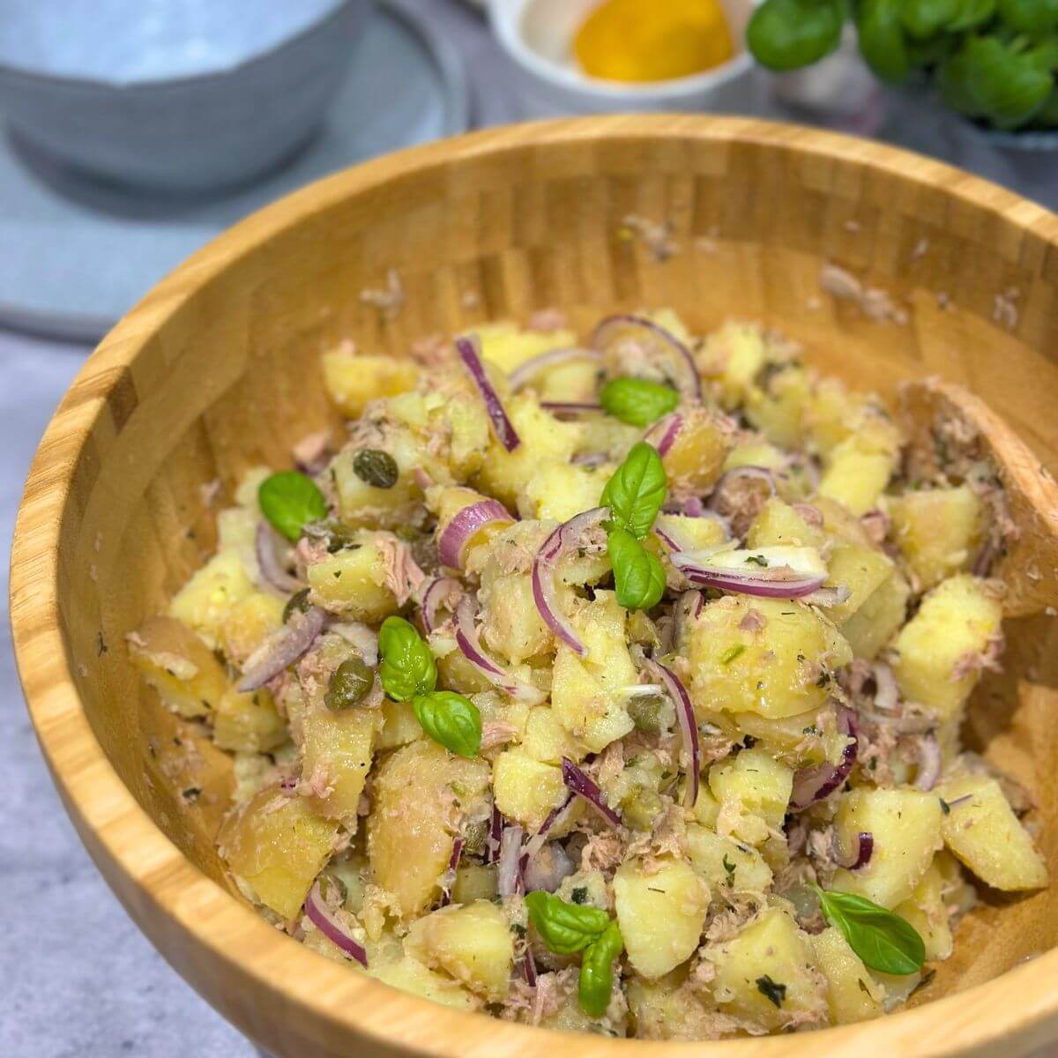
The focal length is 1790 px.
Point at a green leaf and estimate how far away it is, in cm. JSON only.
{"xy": [874, 932], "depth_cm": 41.6}
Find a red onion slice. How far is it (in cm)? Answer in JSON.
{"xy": [747, 577], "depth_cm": 43.0}
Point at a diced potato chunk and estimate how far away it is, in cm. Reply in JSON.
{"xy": [420, 819], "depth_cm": 42.1}
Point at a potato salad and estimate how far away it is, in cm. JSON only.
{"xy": [610, 684], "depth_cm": 42.1}
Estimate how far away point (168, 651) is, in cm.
45.8
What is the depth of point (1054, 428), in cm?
48.5
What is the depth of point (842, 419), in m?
0.52
